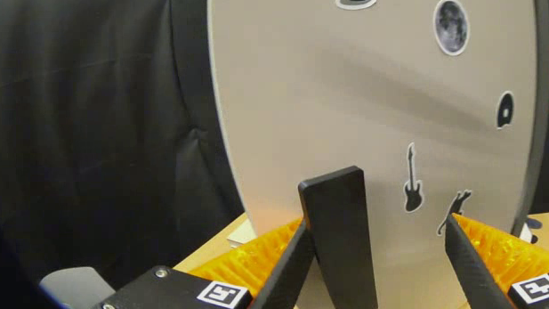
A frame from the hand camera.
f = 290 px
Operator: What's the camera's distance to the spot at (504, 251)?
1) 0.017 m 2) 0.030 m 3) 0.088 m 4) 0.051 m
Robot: 3
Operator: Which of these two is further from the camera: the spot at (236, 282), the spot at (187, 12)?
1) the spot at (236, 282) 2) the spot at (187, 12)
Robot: 2
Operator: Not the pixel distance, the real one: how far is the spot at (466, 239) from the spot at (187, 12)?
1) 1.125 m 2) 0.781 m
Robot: 1
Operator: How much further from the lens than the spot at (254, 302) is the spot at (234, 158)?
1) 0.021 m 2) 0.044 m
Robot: 2
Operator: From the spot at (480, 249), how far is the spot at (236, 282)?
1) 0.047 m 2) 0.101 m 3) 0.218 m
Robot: 2
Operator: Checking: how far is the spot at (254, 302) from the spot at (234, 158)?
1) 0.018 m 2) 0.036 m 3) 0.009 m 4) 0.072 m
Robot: 4
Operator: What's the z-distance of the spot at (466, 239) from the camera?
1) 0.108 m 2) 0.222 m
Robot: 1
